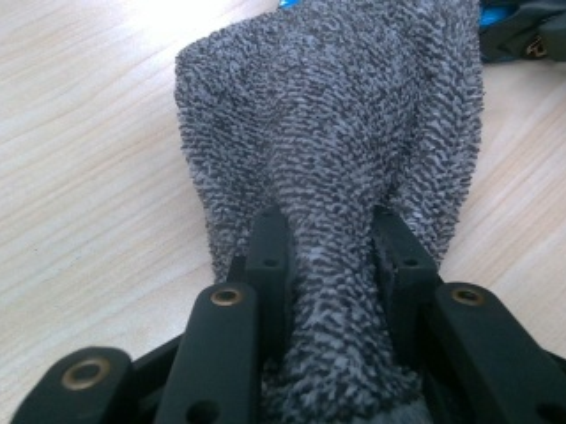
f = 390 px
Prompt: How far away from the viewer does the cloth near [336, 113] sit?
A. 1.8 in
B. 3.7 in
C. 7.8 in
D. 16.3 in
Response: B

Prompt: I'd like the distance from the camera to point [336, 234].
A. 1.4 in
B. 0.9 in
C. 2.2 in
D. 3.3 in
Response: D

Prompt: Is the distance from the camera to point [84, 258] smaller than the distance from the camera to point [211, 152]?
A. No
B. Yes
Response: A

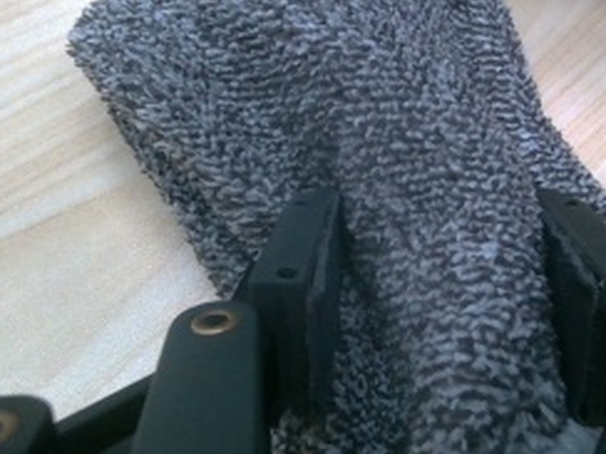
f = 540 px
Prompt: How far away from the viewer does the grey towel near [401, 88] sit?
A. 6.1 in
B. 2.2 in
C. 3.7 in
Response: C

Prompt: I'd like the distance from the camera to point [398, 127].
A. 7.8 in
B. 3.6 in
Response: B

